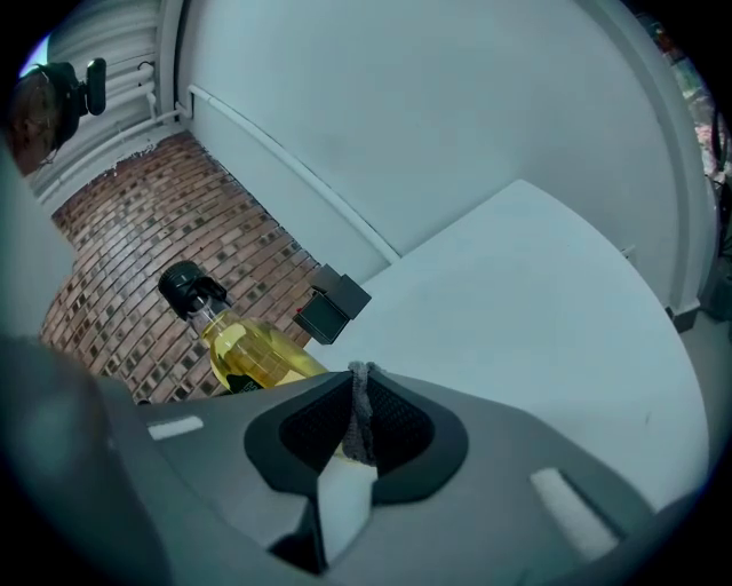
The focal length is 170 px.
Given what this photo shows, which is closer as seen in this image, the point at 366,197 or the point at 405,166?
the point at 405,166

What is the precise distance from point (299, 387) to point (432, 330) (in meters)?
0.153

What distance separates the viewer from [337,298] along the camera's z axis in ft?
1.438

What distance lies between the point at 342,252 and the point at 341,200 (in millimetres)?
231

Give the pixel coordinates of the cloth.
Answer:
(363,416)

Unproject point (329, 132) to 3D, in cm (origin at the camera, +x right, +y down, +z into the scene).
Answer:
(-10.0, -45.7, 39.2)

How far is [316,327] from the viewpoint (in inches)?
16.14

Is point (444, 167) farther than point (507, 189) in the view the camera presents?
Yes

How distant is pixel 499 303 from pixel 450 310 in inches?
2.24

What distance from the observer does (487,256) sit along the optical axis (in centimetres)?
19.3

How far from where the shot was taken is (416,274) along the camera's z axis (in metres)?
0.345

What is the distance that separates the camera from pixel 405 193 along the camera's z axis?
431 mm

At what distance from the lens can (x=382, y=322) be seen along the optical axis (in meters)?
0.299

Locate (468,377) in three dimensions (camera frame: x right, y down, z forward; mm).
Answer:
(77, 65, 108)

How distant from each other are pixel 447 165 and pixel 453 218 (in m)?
0.134

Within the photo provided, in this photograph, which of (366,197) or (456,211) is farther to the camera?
(366,197)

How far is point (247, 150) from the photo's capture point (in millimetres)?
563

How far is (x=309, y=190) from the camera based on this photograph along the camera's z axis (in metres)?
0.575
